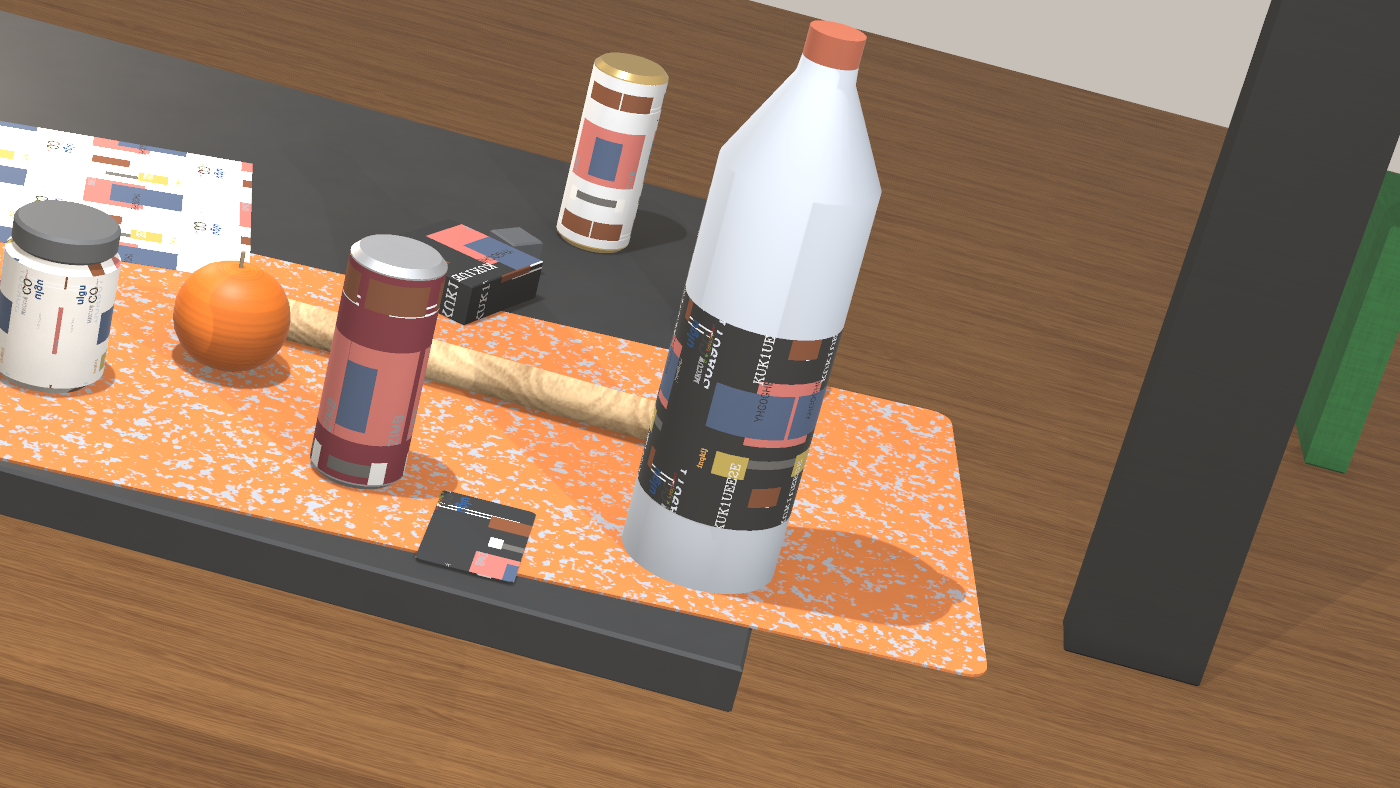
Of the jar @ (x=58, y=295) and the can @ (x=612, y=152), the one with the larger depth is the can.
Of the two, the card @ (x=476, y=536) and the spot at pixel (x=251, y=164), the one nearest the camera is the card @ (x=476, y=536).
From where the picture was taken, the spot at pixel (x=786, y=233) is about 4 feet away.
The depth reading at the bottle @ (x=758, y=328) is 5 feet.
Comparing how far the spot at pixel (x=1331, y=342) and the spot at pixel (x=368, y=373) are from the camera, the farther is the spot at pixel (x=1331, y=342).
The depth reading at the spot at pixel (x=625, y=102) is 6 feet.
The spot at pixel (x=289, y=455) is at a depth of 5 feet.
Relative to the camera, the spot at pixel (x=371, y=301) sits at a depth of 5 feet.
